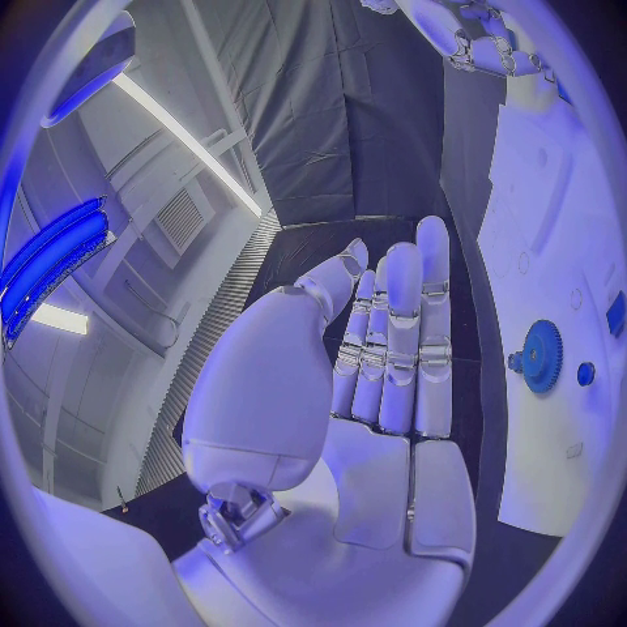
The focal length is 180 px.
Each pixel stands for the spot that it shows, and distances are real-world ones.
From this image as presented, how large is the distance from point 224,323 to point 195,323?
0.470 meters

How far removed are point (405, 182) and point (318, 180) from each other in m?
0.647

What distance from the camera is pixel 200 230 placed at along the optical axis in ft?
5.176

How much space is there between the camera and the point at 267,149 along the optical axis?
1075 mm

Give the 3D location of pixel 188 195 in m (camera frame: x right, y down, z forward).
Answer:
(-1.290, -0.968, 1.366)

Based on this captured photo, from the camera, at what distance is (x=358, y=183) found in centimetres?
116.5

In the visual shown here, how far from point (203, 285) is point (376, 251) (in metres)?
1.668

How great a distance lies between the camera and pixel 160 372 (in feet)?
4.072

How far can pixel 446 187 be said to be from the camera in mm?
463

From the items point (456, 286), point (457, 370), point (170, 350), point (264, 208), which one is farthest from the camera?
point (264, 208)

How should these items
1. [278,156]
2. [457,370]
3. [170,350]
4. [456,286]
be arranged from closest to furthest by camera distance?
[457,370], [456,286], [278,156], [170,350]

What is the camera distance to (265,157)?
3.666ft

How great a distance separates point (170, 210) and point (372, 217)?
6.066 feet

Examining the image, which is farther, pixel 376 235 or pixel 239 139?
pixel 239 139

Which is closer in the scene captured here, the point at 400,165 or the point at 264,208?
the point at 400,165

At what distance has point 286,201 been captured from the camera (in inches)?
54.39

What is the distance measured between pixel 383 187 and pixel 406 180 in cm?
17.9

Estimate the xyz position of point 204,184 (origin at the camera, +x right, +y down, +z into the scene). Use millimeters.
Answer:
(-1240, -1154, 1538)

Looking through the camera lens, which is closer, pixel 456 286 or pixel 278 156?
pixel 456 286

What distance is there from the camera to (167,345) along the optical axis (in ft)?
4.521

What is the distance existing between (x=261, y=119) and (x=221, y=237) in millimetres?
1165

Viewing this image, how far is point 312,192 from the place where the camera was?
4.202 feet

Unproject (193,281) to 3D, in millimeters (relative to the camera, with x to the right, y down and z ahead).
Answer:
(-1274, -278, 1580)
